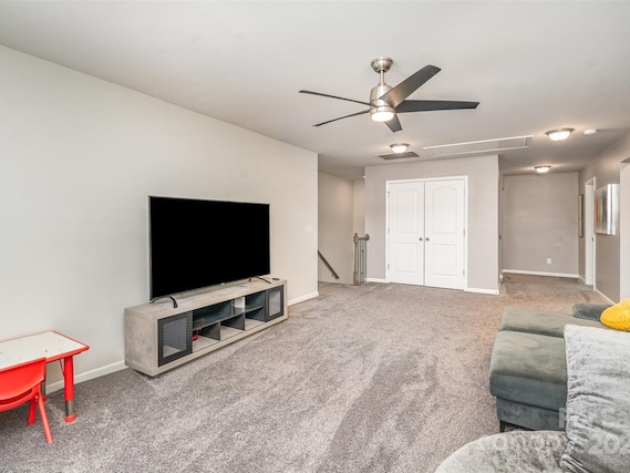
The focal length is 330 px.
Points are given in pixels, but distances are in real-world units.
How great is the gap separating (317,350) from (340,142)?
3.01 metres

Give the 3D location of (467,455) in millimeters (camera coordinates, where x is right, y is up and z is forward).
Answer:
(538, -771, 1167)

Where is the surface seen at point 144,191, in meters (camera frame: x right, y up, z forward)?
(-1.58, 0.42, 3.12)

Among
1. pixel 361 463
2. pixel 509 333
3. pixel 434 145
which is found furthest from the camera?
pixel 434 145

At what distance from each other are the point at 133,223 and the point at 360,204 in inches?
269

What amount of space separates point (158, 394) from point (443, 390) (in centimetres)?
211

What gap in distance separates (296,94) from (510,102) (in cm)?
216

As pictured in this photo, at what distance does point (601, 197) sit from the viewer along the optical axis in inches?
212

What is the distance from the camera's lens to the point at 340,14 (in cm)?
194

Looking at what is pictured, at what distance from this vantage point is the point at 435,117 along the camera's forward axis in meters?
3.82

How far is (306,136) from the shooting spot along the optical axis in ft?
15.1

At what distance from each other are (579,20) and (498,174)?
14.4ft

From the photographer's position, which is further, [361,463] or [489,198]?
[489,198]

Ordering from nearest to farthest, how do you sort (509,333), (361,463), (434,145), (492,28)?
1. (361,463)
2. (492,28)
3. (509,333)
4. (434,145)

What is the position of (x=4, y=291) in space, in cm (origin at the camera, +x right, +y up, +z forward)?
(-212, -38, 231)

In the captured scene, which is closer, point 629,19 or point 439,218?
point 629,19

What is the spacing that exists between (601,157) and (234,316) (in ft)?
21.7

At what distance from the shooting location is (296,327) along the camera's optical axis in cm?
400

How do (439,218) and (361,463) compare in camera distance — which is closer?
(361,463)

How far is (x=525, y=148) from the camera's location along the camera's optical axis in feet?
17.3

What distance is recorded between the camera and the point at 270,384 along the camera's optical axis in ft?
8.56

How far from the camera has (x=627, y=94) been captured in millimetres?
3108

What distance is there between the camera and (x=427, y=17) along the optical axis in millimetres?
1951
